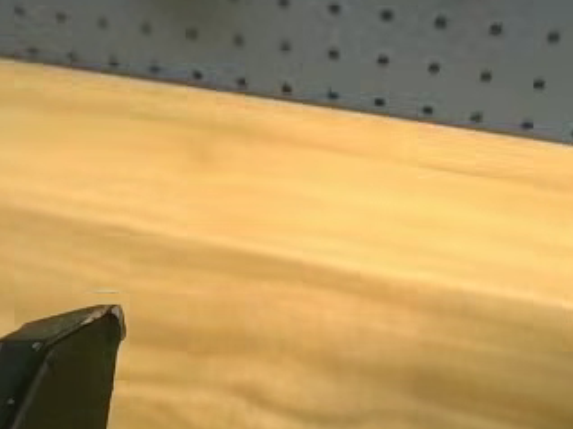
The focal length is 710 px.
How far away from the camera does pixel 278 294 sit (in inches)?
11.26

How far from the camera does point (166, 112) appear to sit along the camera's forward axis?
1.208 ft

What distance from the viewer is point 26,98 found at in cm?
38.2

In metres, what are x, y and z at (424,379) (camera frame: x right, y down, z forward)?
(0.051, 0.061, 0.258)

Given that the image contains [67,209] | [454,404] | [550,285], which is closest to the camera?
[454,404]

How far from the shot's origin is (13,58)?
0.40m

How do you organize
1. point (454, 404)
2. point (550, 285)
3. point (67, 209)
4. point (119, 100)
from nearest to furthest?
point (454, 404) < point (550, 285) < point (67, 209) < point (119, 100)

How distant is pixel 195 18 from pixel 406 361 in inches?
7.55

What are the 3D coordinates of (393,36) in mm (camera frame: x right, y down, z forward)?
(48, -79, 324)

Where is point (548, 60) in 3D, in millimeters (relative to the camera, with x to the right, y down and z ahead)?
(113, -67, 310)

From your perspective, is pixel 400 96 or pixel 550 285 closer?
pixel 550 285

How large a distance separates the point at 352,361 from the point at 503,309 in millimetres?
66

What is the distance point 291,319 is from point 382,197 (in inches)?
3.09

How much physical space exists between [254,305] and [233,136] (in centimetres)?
10.4

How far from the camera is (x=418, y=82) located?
337 mm

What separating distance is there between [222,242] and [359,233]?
0.194 ft

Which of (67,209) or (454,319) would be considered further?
(67,209)

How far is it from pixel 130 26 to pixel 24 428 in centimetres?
31.8

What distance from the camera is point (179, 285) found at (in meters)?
0.29

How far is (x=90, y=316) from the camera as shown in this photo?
0.09m

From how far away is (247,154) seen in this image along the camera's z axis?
34.4 centimetres

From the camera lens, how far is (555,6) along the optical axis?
29.2cm
